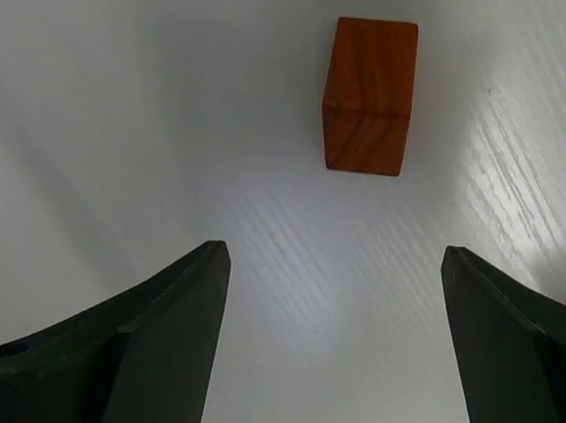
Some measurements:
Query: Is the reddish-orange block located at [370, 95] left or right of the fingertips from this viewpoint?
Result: right
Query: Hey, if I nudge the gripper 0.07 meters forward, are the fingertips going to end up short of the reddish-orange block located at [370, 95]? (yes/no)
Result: no
